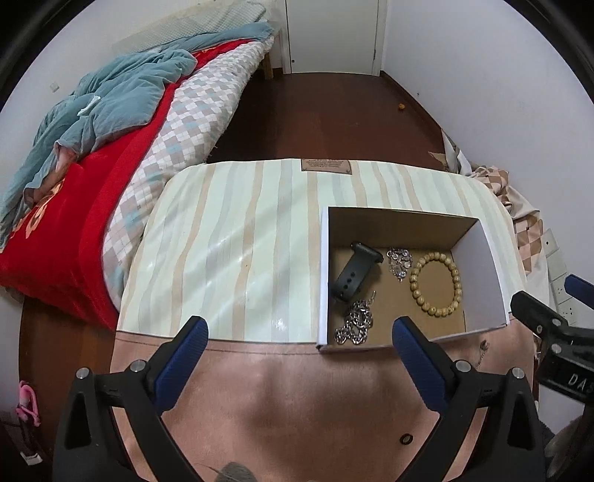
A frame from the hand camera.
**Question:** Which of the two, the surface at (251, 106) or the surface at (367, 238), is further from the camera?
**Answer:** The surface at (251, 106).

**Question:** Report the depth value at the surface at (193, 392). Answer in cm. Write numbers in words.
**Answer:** Nineteen centimetres.

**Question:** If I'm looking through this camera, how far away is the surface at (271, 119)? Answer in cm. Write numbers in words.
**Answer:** One hundred twenty-one centimetres.

